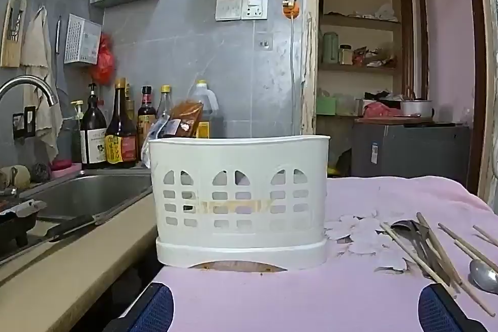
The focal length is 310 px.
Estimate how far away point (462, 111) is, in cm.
147.0
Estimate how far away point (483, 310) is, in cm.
22.3
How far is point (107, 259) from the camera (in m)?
0.293
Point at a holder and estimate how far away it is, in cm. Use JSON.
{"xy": [240, 202], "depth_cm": 28.8}
